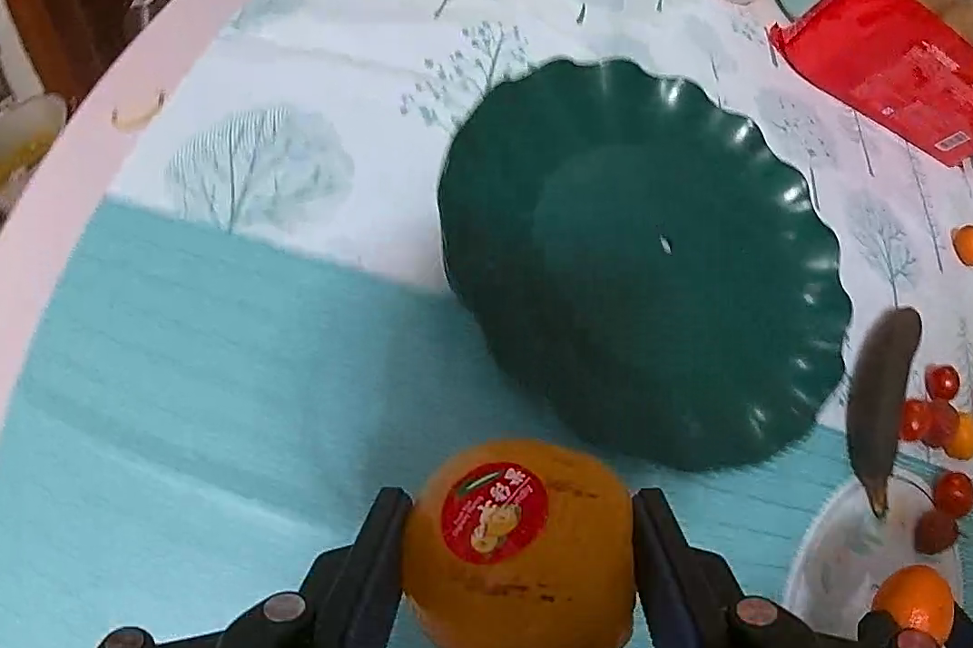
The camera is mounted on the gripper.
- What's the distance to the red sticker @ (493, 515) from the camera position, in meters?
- 0.098 m
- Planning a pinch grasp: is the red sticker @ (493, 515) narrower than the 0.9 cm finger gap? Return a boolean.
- false
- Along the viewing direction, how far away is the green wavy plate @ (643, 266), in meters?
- 0.280 m
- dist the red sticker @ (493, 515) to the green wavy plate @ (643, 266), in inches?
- 8.3 in
